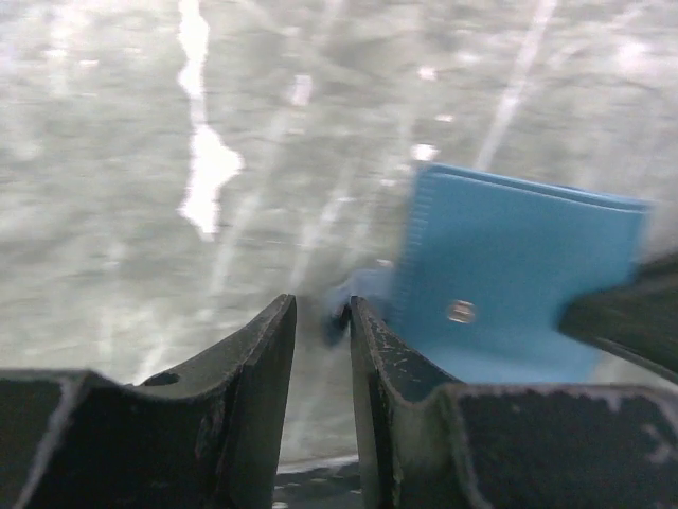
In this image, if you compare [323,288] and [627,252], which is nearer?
[627,252]

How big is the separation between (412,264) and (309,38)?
0.088 m

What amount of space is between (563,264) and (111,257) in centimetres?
15.8

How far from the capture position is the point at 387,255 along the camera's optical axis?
17.0cm

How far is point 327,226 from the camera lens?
161mm

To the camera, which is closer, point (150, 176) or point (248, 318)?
point (150, 176)

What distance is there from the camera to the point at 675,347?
128mm

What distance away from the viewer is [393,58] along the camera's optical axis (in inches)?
5.95

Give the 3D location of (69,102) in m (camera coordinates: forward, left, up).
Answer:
(0.131, 0.086, 0.049)

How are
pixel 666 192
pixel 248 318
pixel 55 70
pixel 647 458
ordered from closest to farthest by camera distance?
pixel 647 458 < pixel 55 70 < pixel 248 318 < pixel 666 192

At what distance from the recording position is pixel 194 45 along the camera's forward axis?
13.5cm

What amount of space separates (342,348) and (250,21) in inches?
5.01

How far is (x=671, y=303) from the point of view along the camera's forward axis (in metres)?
0.125

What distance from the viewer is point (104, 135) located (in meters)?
0.136

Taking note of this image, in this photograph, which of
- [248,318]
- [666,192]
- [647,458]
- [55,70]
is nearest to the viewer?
[647,458]

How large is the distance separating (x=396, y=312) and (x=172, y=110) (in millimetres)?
109

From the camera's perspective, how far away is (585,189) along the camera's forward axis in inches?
7.27

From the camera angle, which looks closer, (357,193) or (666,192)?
(357,193)

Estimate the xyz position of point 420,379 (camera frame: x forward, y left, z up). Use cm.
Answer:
(7.5, -1.5, -2.2)

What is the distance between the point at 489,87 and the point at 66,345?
188 millimetres

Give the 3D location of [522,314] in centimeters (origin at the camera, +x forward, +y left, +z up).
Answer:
(15.1, -6.8, -2.1)

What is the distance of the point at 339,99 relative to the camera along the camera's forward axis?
15.0 centimetres

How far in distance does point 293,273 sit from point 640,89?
0.556 feet
